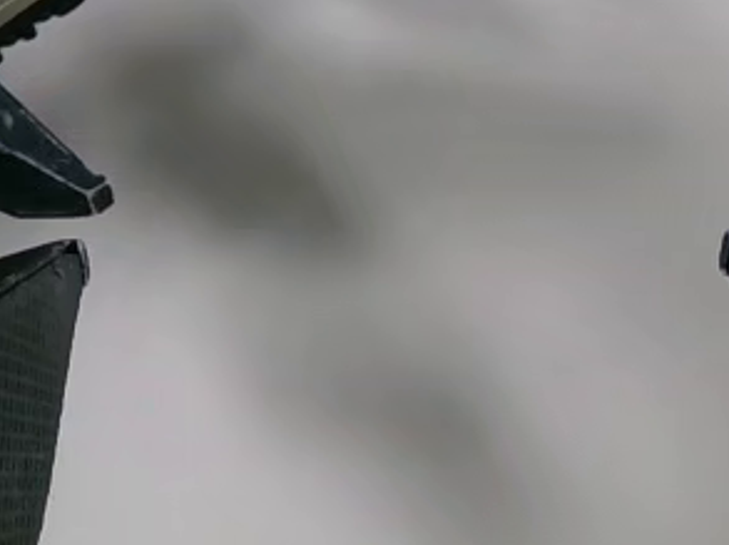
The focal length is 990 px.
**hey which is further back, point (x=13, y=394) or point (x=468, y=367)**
point (x=468, y=367)

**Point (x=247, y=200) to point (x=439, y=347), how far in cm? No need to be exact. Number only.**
7

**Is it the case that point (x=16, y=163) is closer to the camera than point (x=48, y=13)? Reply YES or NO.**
YES

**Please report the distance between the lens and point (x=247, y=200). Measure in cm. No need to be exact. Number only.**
26

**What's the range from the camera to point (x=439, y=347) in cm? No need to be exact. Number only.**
21

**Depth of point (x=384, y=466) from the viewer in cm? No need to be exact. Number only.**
20

